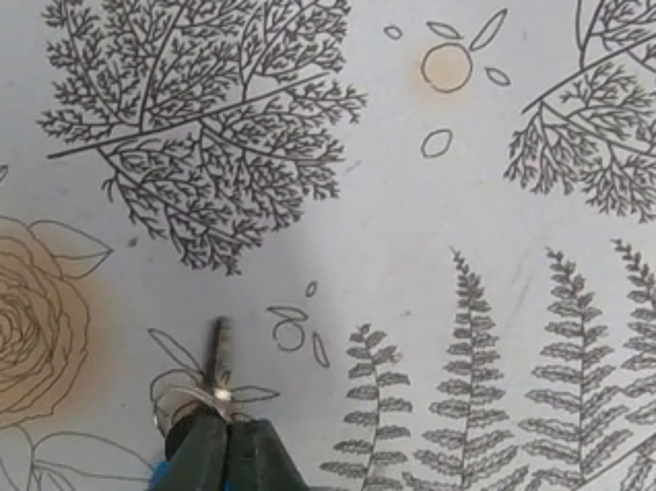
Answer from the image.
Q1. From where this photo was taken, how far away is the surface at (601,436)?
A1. 158 mm

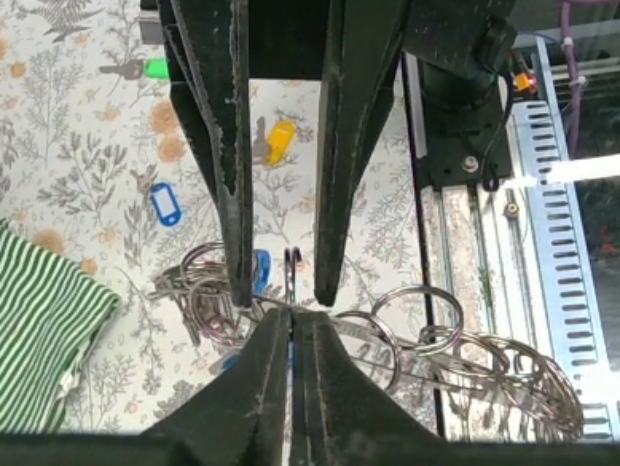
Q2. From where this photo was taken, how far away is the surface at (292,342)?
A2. 116 mm

